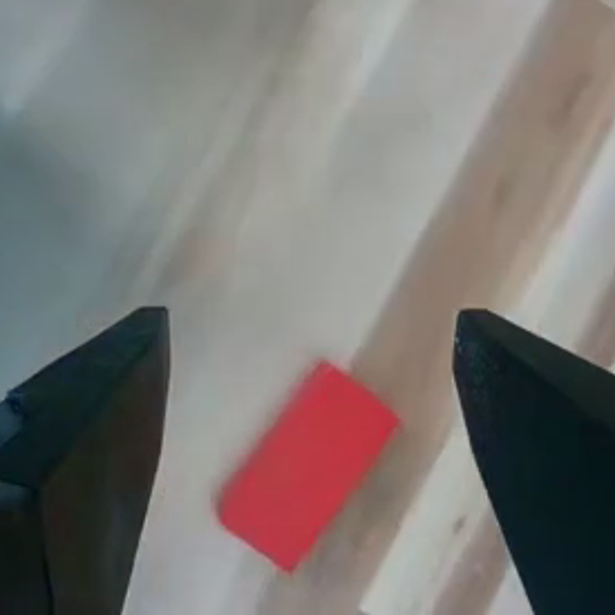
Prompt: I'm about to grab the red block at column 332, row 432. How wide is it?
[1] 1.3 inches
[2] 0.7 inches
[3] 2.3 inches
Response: [1] 1.3 inches

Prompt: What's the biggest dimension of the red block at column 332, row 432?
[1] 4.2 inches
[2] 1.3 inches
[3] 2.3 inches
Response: [3] 2.3 inches

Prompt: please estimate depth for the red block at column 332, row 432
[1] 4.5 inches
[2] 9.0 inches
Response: [2] 9.0 inches

